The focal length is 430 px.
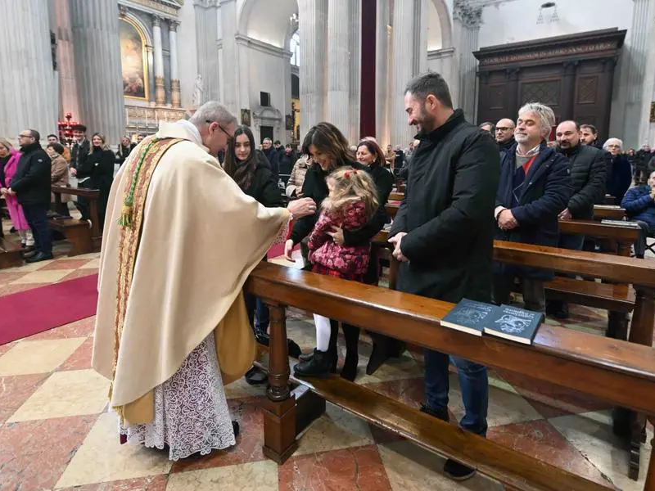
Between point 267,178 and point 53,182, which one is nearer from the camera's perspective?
point 267,178

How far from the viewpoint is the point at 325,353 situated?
241 cm

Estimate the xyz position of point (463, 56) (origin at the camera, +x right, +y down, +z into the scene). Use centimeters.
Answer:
(574, -797, 1775)

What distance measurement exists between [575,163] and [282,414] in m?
3.32

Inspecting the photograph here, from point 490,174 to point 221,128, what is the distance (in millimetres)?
1238

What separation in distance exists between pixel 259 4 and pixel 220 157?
14383 mm

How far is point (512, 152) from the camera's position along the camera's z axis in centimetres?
295

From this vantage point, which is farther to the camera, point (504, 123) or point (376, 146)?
point (504, 123)

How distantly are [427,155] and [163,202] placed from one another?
1.14m

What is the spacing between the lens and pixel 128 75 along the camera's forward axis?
18.6 m

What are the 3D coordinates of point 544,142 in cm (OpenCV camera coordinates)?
(151, -71, 291)

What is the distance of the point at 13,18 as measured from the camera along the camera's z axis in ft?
24.2

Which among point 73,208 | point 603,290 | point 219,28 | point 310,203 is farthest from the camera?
point 219,28

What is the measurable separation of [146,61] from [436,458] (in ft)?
68.6

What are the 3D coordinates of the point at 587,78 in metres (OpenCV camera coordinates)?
(9.22, -5.94, 14.84)

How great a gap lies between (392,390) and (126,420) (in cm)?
152

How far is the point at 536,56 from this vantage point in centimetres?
1555

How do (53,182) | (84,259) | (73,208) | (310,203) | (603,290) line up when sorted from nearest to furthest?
(310,203) < (603,290) < (84,259) < (53,182) < (73,208)

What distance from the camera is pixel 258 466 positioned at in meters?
2.01

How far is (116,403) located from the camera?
1748 millimetres

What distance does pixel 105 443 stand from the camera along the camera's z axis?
7.17ft

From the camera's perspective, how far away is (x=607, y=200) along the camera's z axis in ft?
18.4

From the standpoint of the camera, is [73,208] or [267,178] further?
[73,208]
